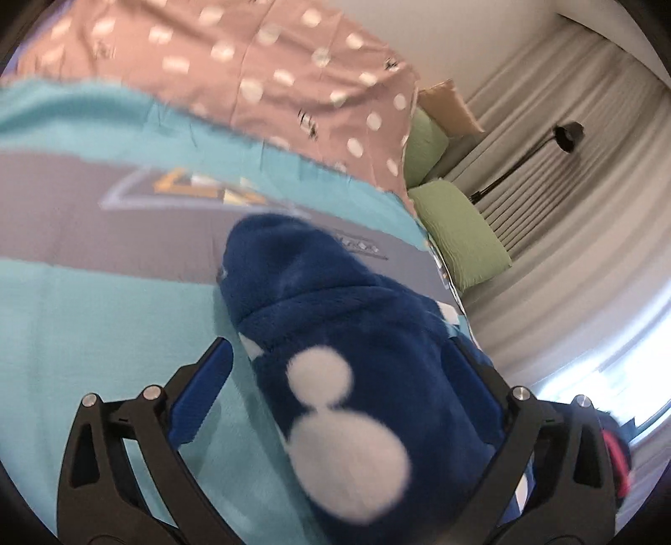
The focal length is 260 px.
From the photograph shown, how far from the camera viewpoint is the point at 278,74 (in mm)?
584

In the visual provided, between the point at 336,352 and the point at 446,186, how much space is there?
1.251 m

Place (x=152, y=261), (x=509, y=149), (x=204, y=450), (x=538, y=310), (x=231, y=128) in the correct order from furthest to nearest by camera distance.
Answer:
(x=509, y=149) → (x=538, y=310) → (x=231, y=128) → (x=152, y=261) → (x=204, y=450)

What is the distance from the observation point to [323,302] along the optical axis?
0.123 metres

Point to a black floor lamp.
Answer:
(566,134)

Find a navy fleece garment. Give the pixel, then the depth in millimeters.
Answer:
[361,336], 116 millimeters

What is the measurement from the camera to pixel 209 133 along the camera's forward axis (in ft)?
1.314

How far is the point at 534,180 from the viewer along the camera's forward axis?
91.5cm

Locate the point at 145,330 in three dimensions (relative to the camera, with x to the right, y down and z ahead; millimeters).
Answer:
(-108, 36, 114)

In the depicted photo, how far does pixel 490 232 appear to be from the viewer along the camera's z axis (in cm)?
97.6

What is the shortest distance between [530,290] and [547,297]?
0.304ft

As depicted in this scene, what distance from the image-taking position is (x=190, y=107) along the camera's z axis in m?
0.362

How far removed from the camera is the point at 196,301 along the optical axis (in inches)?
5.83

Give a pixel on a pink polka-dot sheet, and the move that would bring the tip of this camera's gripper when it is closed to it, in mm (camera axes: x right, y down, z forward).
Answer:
[273, 76], offset (-177, -572, 438)

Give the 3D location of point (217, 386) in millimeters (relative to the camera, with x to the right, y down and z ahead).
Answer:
(-49, 49, 90)

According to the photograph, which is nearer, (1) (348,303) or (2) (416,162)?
(1) (348,303)

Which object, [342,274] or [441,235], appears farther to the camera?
[441,235]

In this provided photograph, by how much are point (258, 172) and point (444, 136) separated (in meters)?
1.115

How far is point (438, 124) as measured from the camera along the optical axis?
110.0cm

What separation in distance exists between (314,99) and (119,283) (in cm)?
75.2
